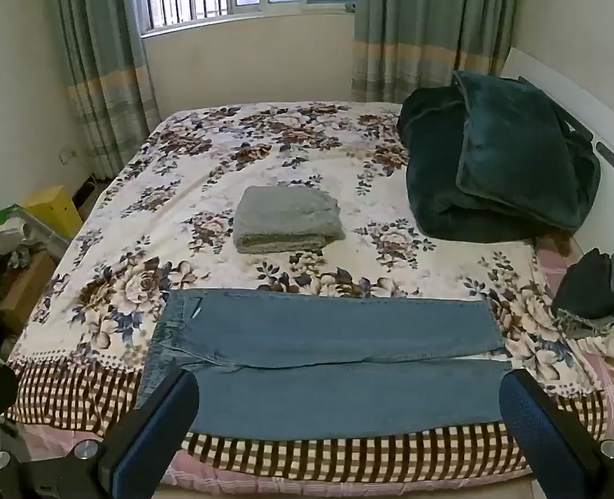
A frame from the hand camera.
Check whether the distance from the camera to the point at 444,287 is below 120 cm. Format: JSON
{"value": true}
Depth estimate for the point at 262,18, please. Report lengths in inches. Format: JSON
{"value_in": 66.2}
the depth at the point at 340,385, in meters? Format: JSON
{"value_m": 0.702}
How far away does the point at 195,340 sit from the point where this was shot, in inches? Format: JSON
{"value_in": 31.2}
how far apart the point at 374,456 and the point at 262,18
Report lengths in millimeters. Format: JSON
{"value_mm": 2029}
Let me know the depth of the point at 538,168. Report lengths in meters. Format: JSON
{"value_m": 0.832}
